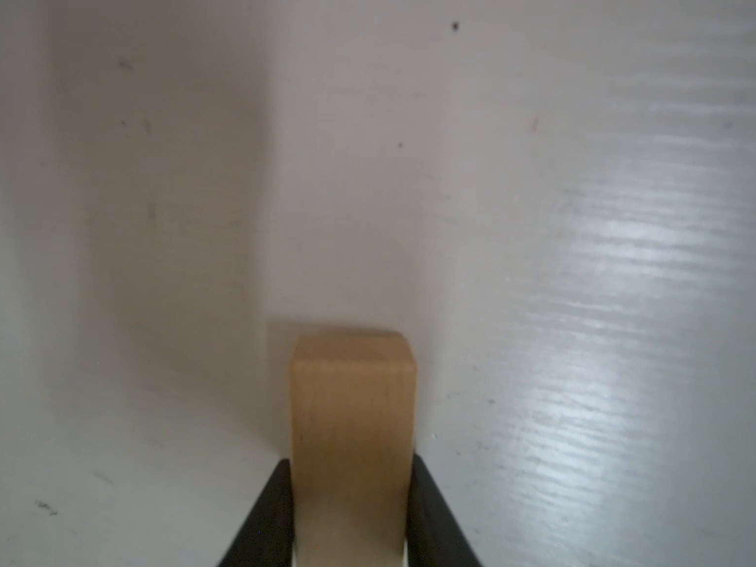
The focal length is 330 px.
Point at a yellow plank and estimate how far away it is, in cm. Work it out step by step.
Pixel: (333, 498)
Edges: (292, 461), (411, 461)
Size in the image = 411 - 292 = 119 px
Physical size ≈ 2.8 cm
Distance = focal length · physical size / size in the image = 330 · 2.8 / 119 = 7.8 cm
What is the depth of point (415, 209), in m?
0.079
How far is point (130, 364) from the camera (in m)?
0.108
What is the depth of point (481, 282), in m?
0.080
